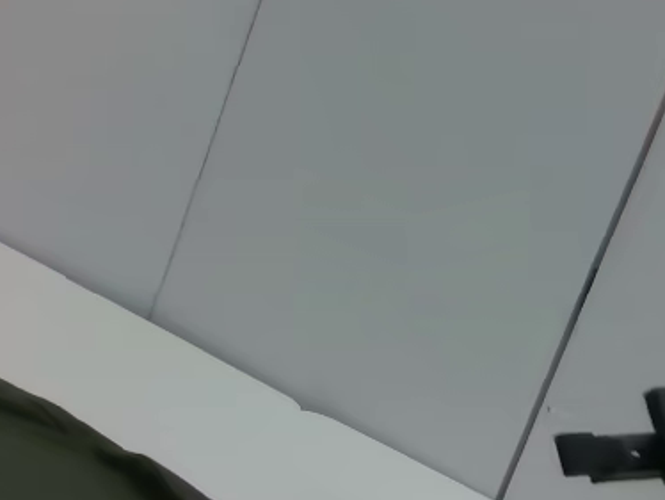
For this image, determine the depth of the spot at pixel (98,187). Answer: About 42.8 in.
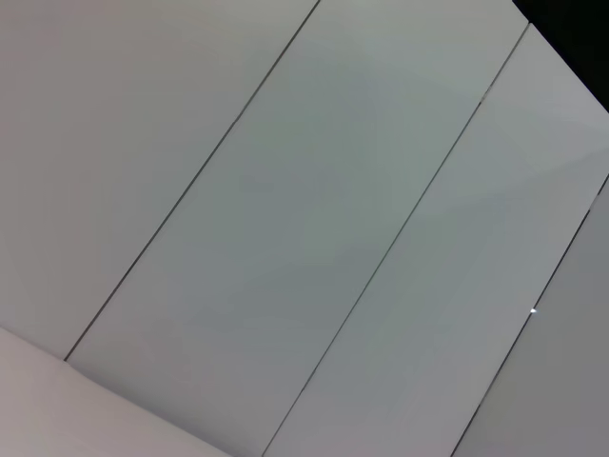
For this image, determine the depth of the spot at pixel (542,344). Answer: About 46.8 in.
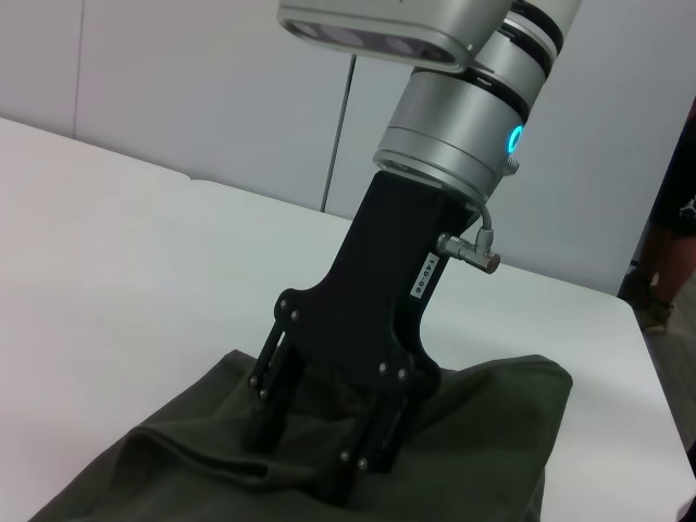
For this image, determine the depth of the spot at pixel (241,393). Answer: About 17.0 in.
